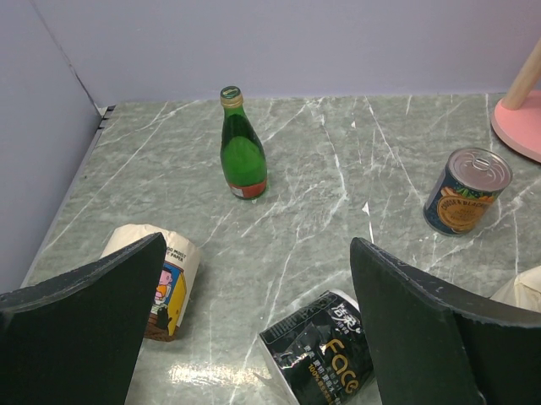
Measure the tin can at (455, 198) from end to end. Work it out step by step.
Physical size ≈ 12.6 cm
Edges: (432, 227), (493, 152)
Size in pixels = √((493 - 432)² + (227 - 152)²) = 97 px
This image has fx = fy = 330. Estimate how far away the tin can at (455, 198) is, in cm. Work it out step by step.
Distance from the camera = focal length · physical size / size in pixels = 330 · 12.6 / 97 = 42.9 cm
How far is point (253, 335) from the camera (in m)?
0.414
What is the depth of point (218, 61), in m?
0.638
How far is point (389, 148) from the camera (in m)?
0.586
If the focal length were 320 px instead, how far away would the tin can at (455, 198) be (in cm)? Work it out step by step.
Distance from the camera = focal length · physical size / size in pixels = 320 · 12.6 / 97 = 41.6 cm
